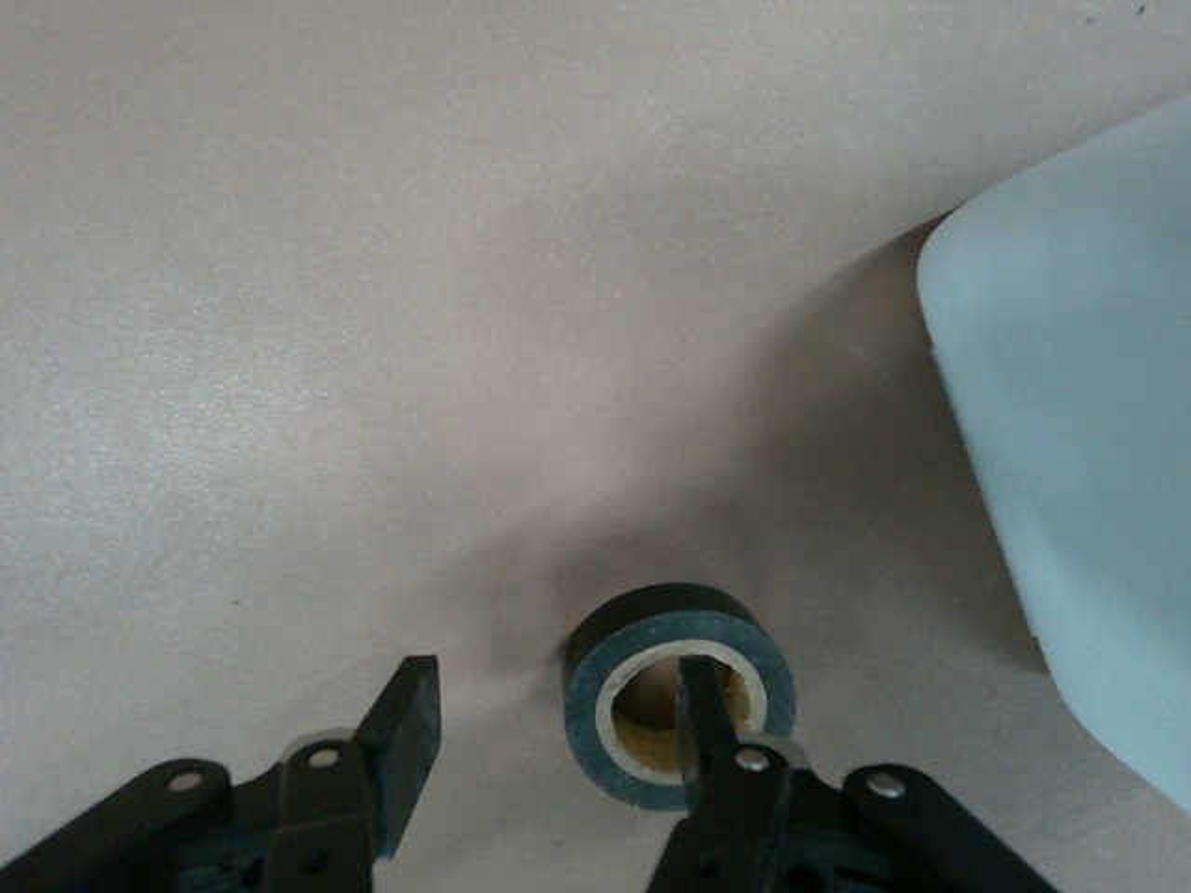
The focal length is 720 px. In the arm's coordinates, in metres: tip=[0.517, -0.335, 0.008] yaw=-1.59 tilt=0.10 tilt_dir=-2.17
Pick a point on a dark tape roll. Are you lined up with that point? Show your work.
Dark tape roll: pixel (615, 652)
Going straight down, the gripper lands at: (556, 727)
Error right in the image ≈ 0.014 m
Error up in the image ≈ 0.018 m
Image right, in the arm's axes = (cos(yaw), sin(yaw)) = (cos(-1.59), sin(-1.59)) = (-0.019, -1.000)
Image up, in the arm's axes = (-sin(yaw), cos(yaw)) = (1.000, -0.019)
Move = error right · image right + error up · image up = 0.014 · (-0.019, -1.000) + 0.018 · (1.000, -0.019) = (0.018, -0.014) m
Target = tip + move = (0.517, -0.335) + (0.018, -0.014) = (0.535, -0.349) m
Distance to move = √(0.018² + (-0.014)²) = 0.023 m
Lined up (within 0.02 m)? 0.023 ≥ 0.02, so no
